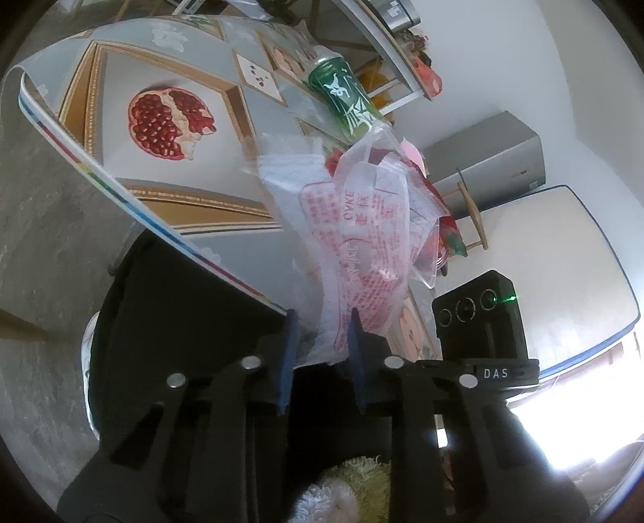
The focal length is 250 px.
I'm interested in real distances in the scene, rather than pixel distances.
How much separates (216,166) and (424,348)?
305mm

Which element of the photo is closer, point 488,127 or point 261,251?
point 261,251

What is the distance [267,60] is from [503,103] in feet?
8.797

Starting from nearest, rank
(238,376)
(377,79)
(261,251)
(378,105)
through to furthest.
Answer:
(238,376), (261,251), (377,79), (378,105)

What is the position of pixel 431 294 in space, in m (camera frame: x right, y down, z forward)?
(0.186, 0.065, 0.398)

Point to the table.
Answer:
(121, 81)

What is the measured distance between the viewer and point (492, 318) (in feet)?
0.535

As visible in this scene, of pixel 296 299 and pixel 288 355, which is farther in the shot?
pixel 296 299

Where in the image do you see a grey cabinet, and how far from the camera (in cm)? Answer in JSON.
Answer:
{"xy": [487, 161], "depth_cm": 163.2}

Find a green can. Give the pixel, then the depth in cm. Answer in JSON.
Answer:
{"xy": [343, 96], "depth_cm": 30.9}

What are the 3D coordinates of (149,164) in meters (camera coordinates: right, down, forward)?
(-0.077, -0.041, 0.084)

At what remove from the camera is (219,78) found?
0.141 metres

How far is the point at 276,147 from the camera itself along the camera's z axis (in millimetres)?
175

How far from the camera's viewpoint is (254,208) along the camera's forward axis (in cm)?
13.3

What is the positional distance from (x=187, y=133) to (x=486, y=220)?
7.374ft

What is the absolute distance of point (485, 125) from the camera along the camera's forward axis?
1.793 m

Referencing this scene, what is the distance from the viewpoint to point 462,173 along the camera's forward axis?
1.770m

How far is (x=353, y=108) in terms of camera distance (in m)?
0.313

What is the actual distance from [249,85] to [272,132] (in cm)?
5.8

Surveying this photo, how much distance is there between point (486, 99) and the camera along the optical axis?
5.482ft
